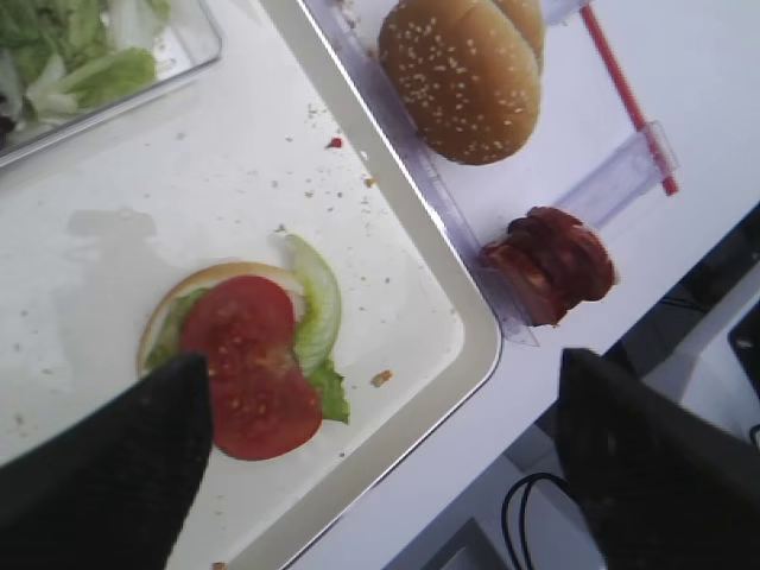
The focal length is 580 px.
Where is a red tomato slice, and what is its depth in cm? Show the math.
Pixel: (241, 325)
Edges: (220, 284), (283, 453)
Size in pixels = sqrt((283 - 220)^2 + (453 - 284)^2) = 180 px
Actual size: about 8.8 cm
Distance = focal length * actual size / size in pixels = 580 * 8.8 / 180 = 28.4 cm
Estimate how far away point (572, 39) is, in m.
0.37
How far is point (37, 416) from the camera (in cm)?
26.4
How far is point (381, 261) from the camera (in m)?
0.33
